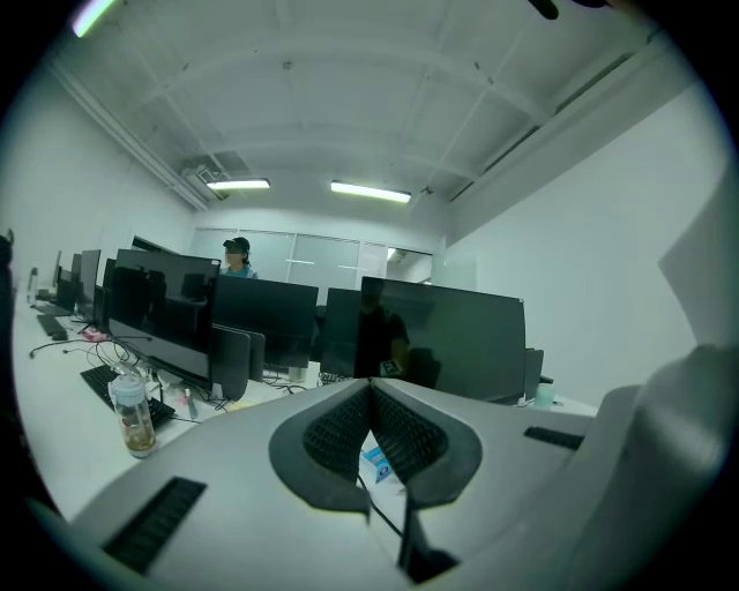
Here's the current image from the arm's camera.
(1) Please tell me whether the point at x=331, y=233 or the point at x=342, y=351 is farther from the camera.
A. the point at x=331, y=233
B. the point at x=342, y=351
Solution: A
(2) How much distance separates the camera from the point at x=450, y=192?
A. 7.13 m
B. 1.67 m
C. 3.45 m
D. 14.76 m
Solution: C
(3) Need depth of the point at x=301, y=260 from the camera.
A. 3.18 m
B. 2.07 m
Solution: A
